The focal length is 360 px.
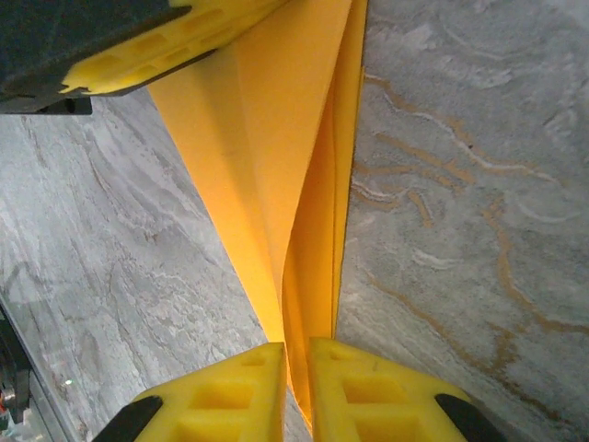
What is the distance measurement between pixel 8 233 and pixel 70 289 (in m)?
0.163

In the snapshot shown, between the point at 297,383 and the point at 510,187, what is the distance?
7.1cm

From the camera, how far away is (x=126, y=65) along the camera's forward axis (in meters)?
0.082

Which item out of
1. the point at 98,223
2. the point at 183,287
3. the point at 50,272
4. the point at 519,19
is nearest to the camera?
the point at 519,19

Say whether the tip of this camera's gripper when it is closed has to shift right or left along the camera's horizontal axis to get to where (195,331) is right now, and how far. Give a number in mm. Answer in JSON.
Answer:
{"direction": "left", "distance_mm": 39}

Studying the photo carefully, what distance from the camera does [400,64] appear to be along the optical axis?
0.075 meters

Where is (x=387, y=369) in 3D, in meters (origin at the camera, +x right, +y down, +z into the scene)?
(0.019, 0.030, 0.073)

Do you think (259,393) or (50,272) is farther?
(50,272)

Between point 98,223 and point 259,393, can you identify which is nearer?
point 259,393

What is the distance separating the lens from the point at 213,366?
0.248 feet

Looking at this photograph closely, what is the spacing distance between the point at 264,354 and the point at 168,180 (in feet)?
0.277

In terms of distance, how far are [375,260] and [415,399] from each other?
3.0cm

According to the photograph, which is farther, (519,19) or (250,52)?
(250,52)

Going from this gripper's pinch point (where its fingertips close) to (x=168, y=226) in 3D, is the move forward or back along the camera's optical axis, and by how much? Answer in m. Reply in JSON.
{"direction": "forward", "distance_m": 0.048}

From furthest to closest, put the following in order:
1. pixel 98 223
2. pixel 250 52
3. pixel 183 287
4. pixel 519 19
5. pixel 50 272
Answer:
1. pixel 50 272
2. pixel 98 223
3. pixel 183 287
4. pixel 250 52
5. pixel 519 19

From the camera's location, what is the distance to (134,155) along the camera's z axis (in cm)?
15.5

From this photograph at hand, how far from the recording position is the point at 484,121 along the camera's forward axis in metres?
0.066

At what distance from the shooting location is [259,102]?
99mm

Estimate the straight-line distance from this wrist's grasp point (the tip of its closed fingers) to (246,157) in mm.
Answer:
58

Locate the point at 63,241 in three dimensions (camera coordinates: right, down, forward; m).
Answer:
(-0.149, 0.013, 0.229)

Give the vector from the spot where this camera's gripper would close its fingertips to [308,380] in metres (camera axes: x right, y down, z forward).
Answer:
(0.002, 0.007, 0.001)

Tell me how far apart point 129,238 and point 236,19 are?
11.7 cm

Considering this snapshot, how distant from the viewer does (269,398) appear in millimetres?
64

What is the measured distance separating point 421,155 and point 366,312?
38mm

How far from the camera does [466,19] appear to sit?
6.6cm

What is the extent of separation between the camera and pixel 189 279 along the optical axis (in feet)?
0.443

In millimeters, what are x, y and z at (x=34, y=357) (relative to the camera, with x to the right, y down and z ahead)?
(-224, 117, 305)
